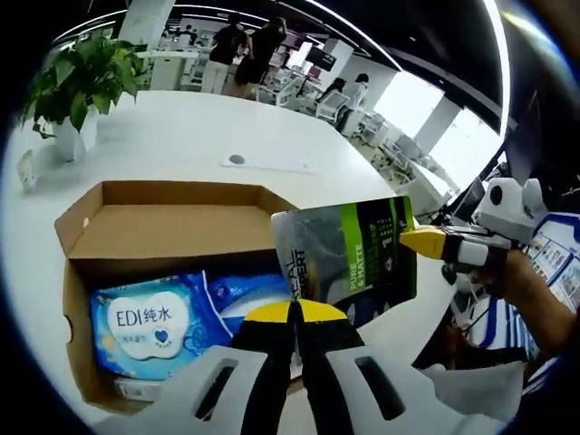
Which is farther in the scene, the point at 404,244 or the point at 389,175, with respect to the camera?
the point at 389,175

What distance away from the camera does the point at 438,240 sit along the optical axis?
0.459 ft

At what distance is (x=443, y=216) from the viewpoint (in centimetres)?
71.6

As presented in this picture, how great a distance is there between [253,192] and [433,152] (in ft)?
16.66

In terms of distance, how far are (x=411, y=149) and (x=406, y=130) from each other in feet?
3.54

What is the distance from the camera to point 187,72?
6.318ft

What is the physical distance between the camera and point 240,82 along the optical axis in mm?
2150

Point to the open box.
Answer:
(164,205)

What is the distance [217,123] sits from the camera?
1.774ft

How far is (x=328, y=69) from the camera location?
299.6 centimetres

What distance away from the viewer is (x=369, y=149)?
403.9cm

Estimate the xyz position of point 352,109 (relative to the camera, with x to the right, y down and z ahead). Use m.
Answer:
(1.051, -1.970, 3.052)

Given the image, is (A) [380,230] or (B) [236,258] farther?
(B) [236,258]

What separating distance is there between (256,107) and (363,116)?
4.12 metres

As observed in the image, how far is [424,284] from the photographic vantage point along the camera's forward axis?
1.456 feet

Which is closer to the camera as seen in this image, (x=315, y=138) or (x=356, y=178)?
(x=356, y=178)

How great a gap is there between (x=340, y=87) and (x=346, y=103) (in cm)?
37.2

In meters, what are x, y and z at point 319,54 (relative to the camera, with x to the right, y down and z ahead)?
(0.447, -3.091, 2.703)
